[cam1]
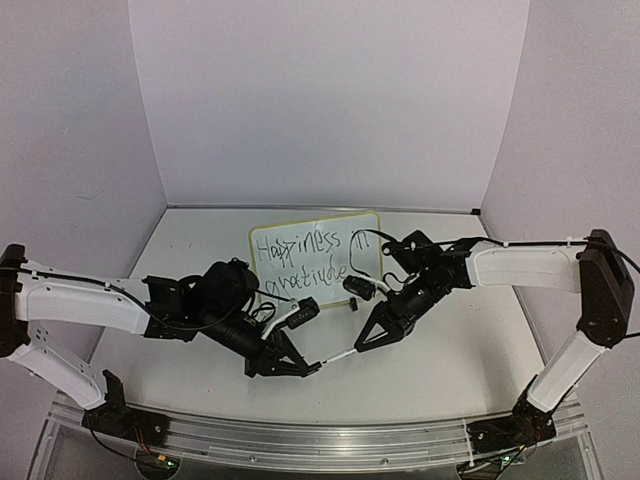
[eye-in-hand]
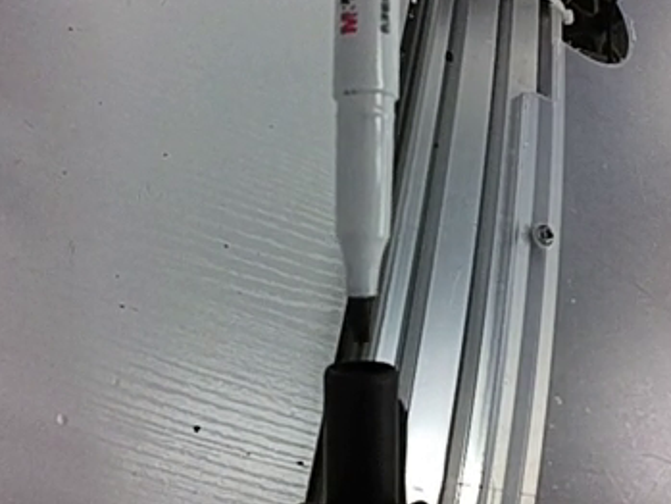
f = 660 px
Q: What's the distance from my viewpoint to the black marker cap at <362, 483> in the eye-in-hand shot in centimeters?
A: 9.1 cm
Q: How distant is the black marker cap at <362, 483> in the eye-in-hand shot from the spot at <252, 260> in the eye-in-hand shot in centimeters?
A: 17.3 cm
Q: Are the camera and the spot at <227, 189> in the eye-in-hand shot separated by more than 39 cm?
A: no
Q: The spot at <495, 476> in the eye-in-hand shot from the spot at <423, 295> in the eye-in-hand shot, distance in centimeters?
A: 8.3 cm
